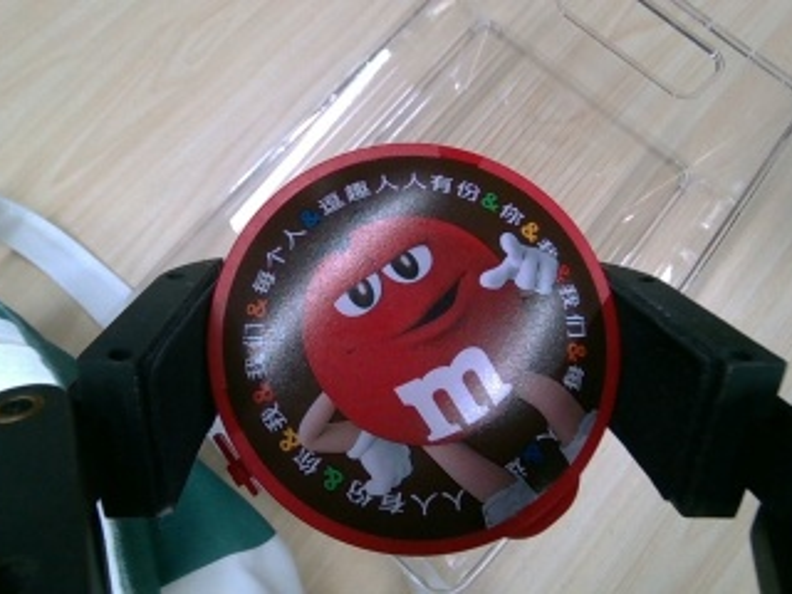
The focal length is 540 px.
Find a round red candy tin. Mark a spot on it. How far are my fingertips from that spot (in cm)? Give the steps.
Where the fingertips would meet: at (416, 306), depth: about 11.2 cm
Round red candy tin: at (414, 357), depth: about 7.5 cm
Forward = object depth - fingertip depth = 7.5 - 11.2 = -3.7 cm
Right of the fingertips: about -0.4 cm
Down from the fingertips: about 0.6 cm
Straight-line distance = sqrt(forward^2 + right^2 + down^2) = sqrt((-3.7)^2 + (-0.4)^2 + 0.6^2) = 3.8 cm
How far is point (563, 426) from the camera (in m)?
0.07
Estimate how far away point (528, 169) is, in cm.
30.0
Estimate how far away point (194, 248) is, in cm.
28.1
